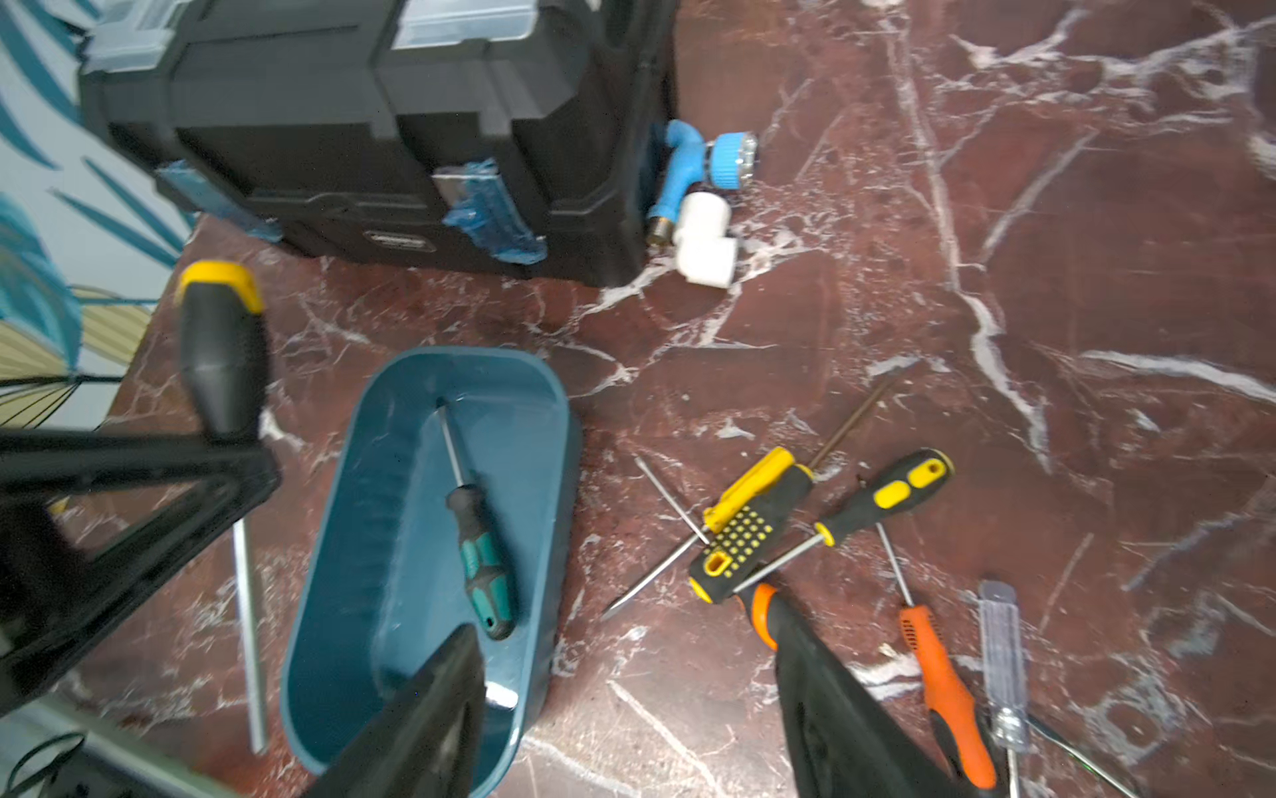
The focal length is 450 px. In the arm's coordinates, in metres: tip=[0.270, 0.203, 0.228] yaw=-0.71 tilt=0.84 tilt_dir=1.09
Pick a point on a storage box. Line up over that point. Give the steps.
Storage box: pixel (386, 552)
Going straight down, the gripper lands at: (701, 599)
Gap right in the picture ≈ -0.239 m
Gap up in the picture ≈ 0.023 m
Picture right, in the arm's axes = (cos(yaw), sin(yaw)) = (cos(-0.71), sin(-0.71)) = (0.758, -0.652)
Picture up, in the arm's axes = (-sin(yaw), cos(yaw)) = (0.652, 0.758)
Move = gap right × picture right + gap up × picture up = -0.239 × (0.758, -0.652) + 0.023 × (0.652, 0.758) = (-0.166, 0.173) m
Goal = tip + move = (0.270, 0.203) + (-0.166, 0.173) = (0.104, 0.376) m
Length of the move = √((-0.166)² + 0.173²) = 0.240 m
Lined up before moving (within 0.02 m)? 0.240 ≥ 0.02, so no
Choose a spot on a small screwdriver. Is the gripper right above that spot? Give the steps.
Small screwdriver: pixel (476, 546)
Going straight down, the gripper lands at: (701, 599)
Gap right in the picture ≈ -0.153 m
Gap up in the picture ≈ 0.026 m
Picture right, in the arm's axes = (cos(yaw), sin(yaw)) = (cos(-0.71), sin(-0.71)) = (0.758, -0.652)
Picture up, in the arm's axes = (-sin(yaw), cos(yaw)) = (0.652, 0.758)
Move = gap right × picture right + gap up × picture up = -0.153 × (0.758, -0.652) + 0.026 × (0.652, 0.758) = (-0.099, 0.119) m
Goal = tip + move = (0.270, 0.203) + (-0.099, 0.119) = (0.171, 0.322) m
Length of the move = √((-0.099)² + 0.119²) = 0.155 m
Lined up (within 0.02 m)? 0.155 ≥ 0.02, so no
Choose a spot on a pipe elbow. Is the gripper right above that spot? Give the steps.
Pipe elbow: pixel (705, 241)
Going straight down, the gripper lands at: (701, 599)
Gap right in the picture ≈ 0.012 m
Gap up in the picture ≈ 0.222 m
Picture right, in the arm's axes = (cos(yaw), sin(yaw)) = (cos(-0.71), sin(-0.71)) = (0.758, -0.652)
Picture up, in the arm's axes = (-sin(yaw), cos(yaw)) = (0.652, 0.758)
Move = gap right × picture right + gap up × picture up = 0.012 × (0.758, -0.652) + 0.222 × (0.652, 0.758) = (0.154, 0.160) m
Goal = tip + move = (0.270, 0.203) + (0.154, 0.160) = (0.424, 0.363) m
Length of the move = √(0.154² + 0.160²) = 0.222 m
Lined up (within 0.02 m)? 0.222 ≥ 0.02, so no
